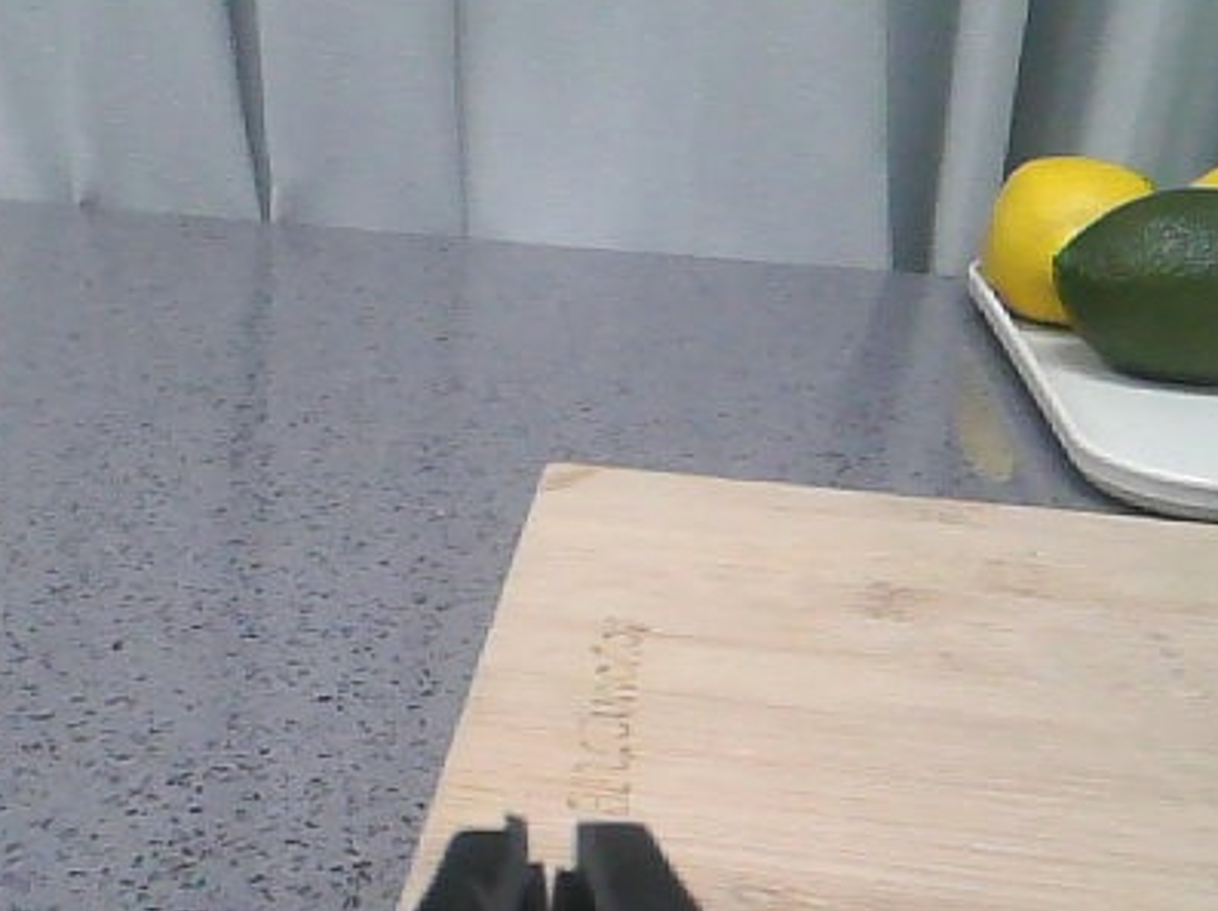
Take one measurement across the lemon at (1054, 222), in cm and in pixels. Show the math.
Physical size ≈ 6.0 cm
Edges: (1004, 303), (1094, 160)
Apparent size = √((1094 − 1004)² + (303 − 160)²) = 169 px
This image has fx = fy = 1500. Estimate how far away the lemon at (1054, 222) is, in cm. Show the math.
Distance = focal length × physical size ÷ apparent size = 1500 × 6.0 ÷ 169 = 53.3 cm
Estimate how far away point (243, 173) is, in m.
0.665
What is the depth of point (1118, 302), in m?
0.500
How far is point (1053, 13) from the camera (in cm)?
64.9
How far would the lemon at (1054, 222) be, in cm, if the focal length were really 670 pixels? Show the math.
Distance = focal length × physical size ÷ apparent size = 670 × 6.0 ÷ 169 = 23.8 cm
